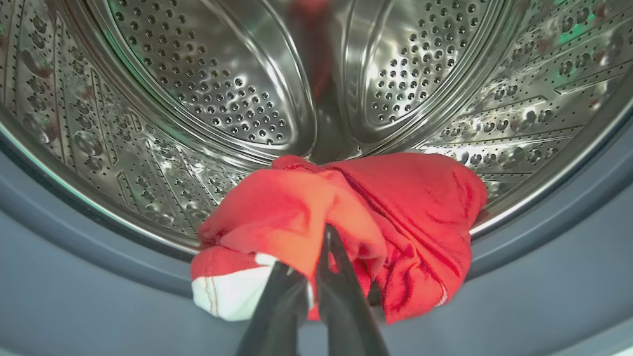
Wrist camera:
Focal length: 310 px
sensor-to-point at (67, 214) distance (millimetres):
164
viewer distance to the point at (308, 32) (millimetres):
350
the point at (581, 271)-the point at (74, 234) closer to camera:
point at (581, 271)
closest between the point at (349, 11) and the point at (11, 329):
point at (11, 329)
the point at (80, 327) depth from viewpoint (millimetres):
133
